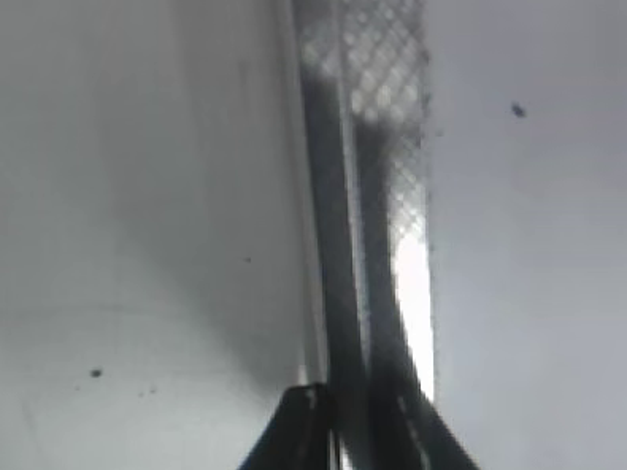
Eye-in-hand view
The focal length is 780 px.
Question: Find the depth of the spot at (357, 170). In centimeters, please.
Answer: Somewhere near 10.6 centimeters.

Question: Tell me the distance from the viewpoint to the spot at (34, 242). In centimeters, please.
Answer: That's 11.5 centimeters.

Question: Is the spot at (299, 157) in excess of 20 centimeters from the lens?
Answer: no

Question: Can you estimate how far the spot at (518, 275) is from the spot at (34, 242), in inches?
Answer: I'd say 2.8 inches.

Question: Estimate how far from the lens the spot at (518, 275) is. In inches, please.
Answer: About 4.7 inches.

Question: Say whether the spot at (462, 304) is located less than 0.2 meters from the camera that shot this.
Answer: yes

